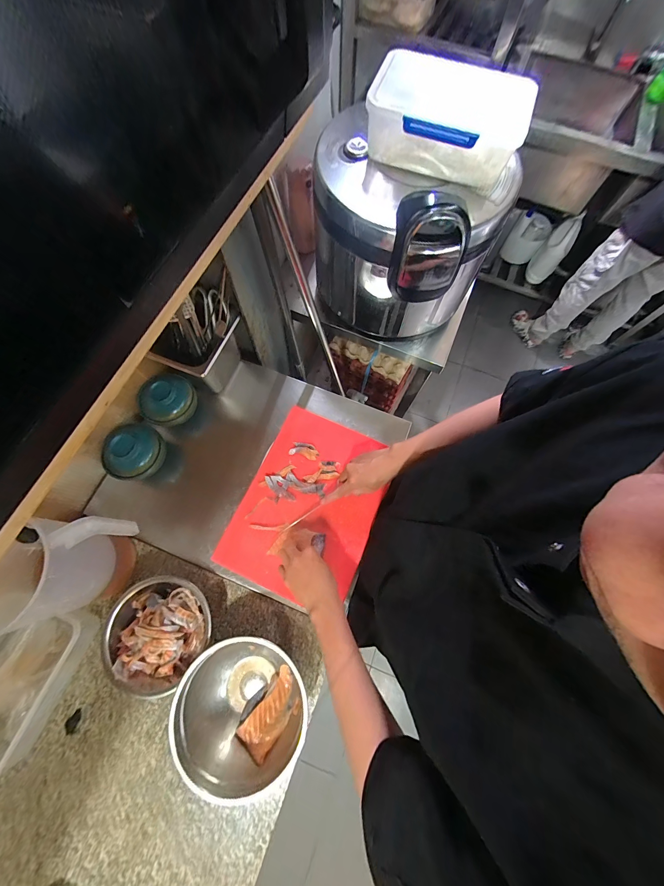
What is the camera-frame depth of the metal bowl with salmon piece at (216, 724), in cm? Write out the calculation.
Edges: (238, 636), (237, 805)
Physical size parallel to the image plane ≈ 28.9 cm
Apparent size = √((238 - 237)² + (805 - 636)²) = 169 px
Focal length ≈ 310 px
Depth = focal length × physical size / apparent size = 310 × 28.9 / 169 = 53.0 cm
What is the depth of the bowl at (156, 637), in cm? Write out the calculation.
Edges: (157, 576), (156, 699)
Physical size parallel to the image plane ≈ 22.6 cm
Apparent size = √((157 - 156)² + (699 - 576)²) = 123 px
Depth = focal length × physical size / apparent size = 310 × 22.6 / 123 = 57.0 cm
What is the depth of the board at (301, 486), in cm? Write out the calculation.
Edges: (352, 429), (270, 593)
Physical size parallel to the image plane ≈ 39.6 cm
Apparent size = √((352 - 270)² + (593 - 429)²) = 183 px
Depth = focal length × physical size / apparent size = 310 × 39.6 / 183 = 67.1 cm
